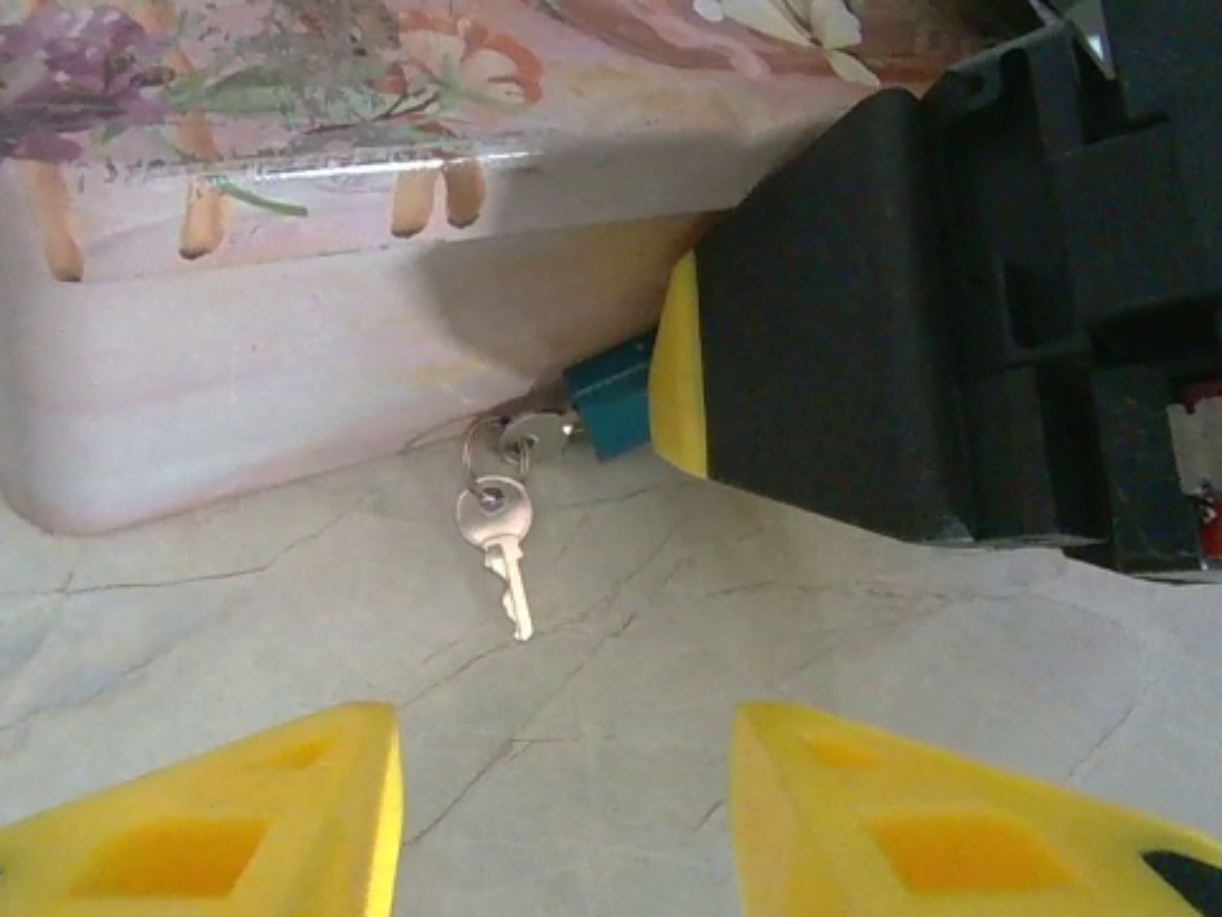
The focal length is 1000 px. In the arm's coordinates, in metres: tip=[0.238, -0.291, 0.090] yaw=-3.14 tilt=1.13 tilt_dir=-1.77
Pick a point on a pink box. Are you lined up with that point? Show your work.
Pink box: at (268, 95)
Going straight down, the gripper lands at: (377, 885)
Offset right in the image ≈ -0.040 m
Offset up in the image ≈ 0.063 m
Image right, in the arm's axes = (cos(yaw), sin(yaw)) = (cos(-3.14), sin(-3.14)) = (-1.000, -0.002)
Image up, in the arm's axes = (-sin(yaw), cos(yaw)) = (0.002, -1.000)
Move = offset right * image right + offset up * image up = -0.040 * (-1.000, -0.002) + 0.063 * (0.002, -1.000) = (0.040, -0.063) m
Goal = tip + move = (0.238, -0.291) + (0.040, -0.063) = (0.278, -0.354) m
Distance to move = sqrt(0.040^2 + (-0.063)^2) = 0.075 m
Lined up (within 0.02 m)? 0.075 >= 0.02, so no
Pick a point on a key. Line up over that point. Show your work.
Key: at (496, 529)
Going straight down, the gripper lands at: (377, 885)
Offset right in the image ≈ 0.015 m
Offset up in the image ≈ 0.061 m
Image right, in the arm's axes = (cos(yaw), sin(yaw)) = (cos(-3.14), sin(-3.14)) = (-1.000, -0.002)
Image up, in the arm's axes = (-sin(yaw), cos(yaw)) = (0.002, -1.000)
Move = offset right * image right + offset up * image up = 0.015 * (-1.000, -0.002) + 0.061 * (0.002, -1.000) = (-0.015, -0.061) m
Goal = tip + move = (0.238, -0.291) + (-0.015, -0.061) = (0.223, -0.352) m
Distance to move = sqrt((-0.015)^2 + (-0.061)^2) = 0.063 m
Lined up before moving (within 0.02 m)? 0.063 >= 0.02, so no
